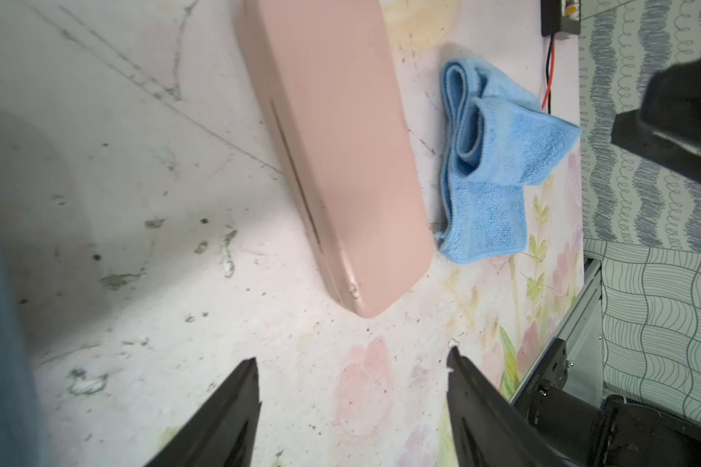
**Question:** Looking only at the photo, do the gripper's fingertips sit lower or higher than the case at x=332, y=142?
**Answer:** lower

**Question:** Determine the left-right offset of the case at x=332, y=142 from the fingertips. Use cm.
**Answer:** left 1.1 centimeters

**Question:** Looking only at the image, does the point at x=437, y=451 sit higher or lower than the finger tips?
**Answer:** lower

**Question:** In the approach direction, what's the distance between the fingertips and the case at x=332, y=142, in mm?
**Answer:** 74 millimeters

